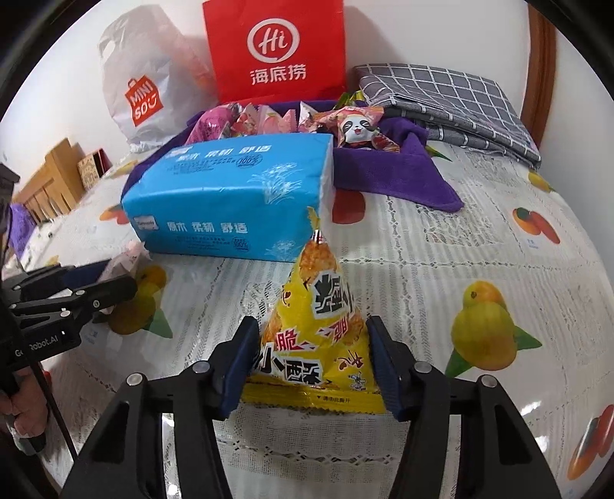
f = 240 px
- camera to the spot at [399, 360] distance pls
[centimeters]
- About 7.9 cm.
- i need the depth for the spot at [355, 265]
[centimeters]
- The camera is 15.3 cm from the spot at [355, 265].
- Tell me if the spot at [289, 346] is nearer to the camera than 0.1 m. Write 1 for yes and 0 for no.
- 1
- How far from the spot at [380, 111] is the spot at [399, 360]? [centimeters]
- I'd say 26.3 cm.
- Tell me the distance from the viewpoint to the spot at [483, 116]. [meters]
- I'd estimate 0.282 m.
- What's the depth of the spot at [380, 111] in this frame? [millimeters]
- It's 227 mm away.
